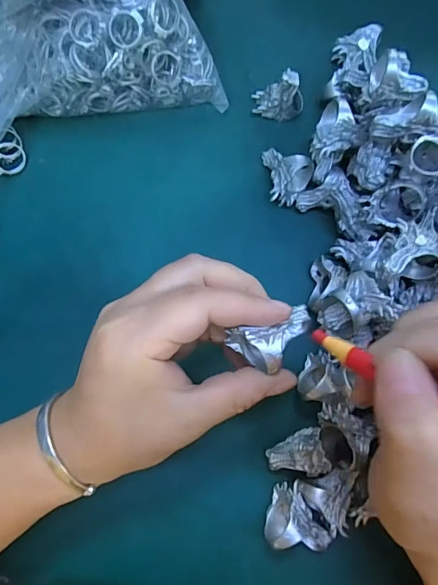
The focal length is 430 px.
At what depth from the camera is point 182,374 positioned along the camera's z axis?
19.1 centimetres

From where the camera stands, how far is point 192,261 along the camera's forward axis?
196 millimetres

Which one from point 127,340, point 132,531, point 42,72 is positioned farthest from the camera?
point 42,72

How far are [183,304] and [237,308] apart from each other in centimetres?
2.4

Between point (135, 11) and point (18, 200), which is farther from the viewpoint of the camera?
point (18, 200)

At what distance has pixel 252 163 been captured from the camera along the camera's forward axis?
300mm

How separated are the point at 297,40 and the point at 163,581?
1.236ft

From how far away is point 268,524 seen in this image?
0.801 ft

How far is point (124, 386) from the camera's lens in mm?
176

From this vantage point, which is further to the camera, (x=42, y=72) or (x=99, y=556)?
(x=42, y=72)

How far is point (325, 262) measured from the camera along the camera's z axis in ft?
0.89

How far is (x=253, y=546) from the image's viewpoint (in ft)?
0.81

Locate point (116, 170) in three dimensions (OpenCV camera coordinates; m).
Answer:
(-0.071, -0.085, 0.298)

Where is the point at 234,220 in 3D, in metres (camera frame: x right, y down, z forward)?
(0.010, -0.050, 0.296)

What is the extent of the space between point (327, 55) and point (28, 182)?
0.24 meters

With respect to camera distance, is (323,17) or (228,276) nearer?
(228,276)

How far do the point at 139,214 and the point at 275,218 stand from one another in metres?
0.09

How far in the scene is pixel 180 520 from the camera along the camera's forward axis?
24.7cm

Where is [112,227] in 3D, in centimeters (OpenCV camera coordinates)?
(-7.4, -4.5, 29.5)

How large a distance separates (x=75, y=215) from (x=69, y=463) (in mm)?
170

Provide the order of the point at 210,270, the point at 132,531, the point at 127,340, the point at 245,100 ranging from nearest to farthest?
the point at 127,340, the point at 210,270, the point at 132,531, the point at 245,100

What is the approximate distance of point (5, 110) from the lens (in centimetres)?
27.8

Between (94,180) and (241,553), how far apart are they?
25.5cm
